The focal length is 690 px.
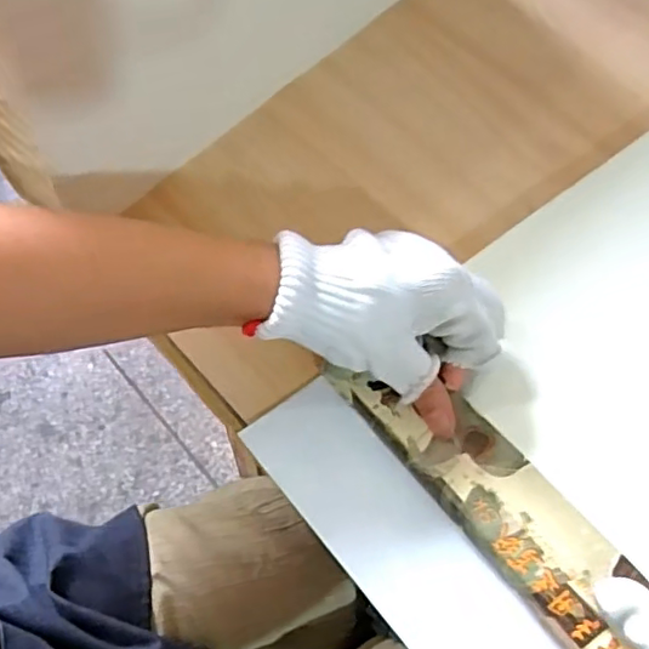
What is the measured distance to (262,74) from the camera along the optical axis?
0.493 meters

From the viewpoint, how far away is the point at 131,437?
1.241 m

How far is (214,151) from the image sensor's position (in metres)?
0.503

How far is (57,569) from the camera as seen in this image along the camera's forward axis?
46.5 cm

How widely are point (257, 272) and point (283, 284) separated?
0.015 meters

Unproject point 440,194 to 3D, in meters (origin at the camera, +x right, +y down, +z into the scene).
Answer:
(0.075, -0.081, 0.480)

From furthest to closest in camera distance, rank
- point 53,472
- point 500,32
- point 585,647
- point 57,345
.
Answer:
point 53,472
point 500,32
point 57,345
point 585,647

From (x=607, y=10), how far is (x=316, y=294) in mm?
384

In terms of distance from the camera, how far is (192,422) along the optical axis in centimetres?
124.9

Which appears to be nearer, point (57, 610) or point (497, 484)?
point (497, 484)

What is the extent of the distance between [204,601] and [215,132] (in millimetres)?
333

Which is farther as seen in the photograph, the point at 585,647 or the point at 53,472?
the point at 53,472

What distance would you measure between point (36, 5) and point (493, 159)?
0.961ft

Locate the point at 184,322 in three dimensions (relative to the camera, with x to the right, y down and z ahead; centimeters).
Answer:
(-7.1, 0.0, 35.2)

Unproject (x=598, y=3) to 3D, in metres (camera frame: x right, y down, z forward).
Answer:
(0.203, -0.233, 0.580)

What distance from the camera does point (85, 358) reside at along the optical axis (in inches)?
51.09

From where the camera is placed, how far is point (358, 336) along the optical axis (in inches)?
13.74

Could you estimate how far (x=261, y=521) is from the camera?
1.689 feet

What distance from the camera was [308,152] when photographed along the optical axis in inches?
19.47

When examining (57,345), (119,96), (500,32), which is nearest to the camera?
(57,345)

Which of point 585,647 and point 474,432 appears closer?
point 585,647

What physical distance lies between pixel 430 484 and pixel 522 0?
39.7 cm

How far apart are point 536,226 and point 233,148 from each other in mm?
210
